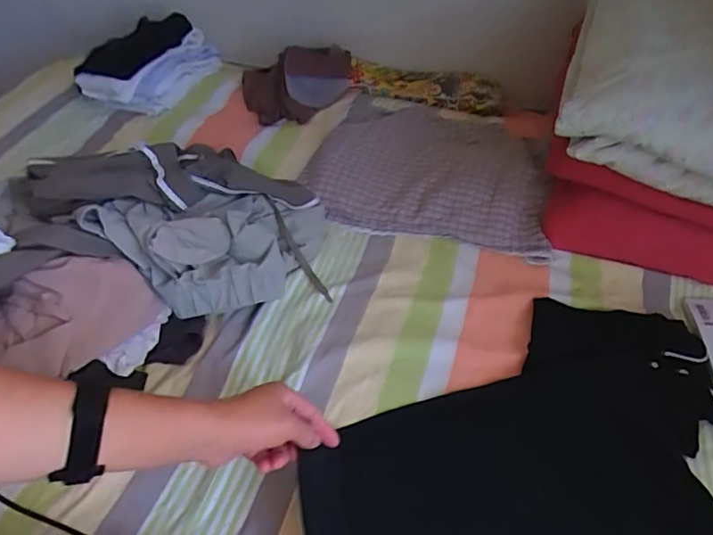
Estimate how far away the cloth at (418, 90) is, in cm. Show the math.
Edges: (351, 71), (502, 99)
Physical size ≈ 32.9 cm
Size in pixels = √((502 − 351)² + (99 − 71)²) = 154 px
Focal length ≈ 520 px
Distance from the camera = focal length × physical size / size in pixels = 520 × 32.9 / 154 = 111.1 cm
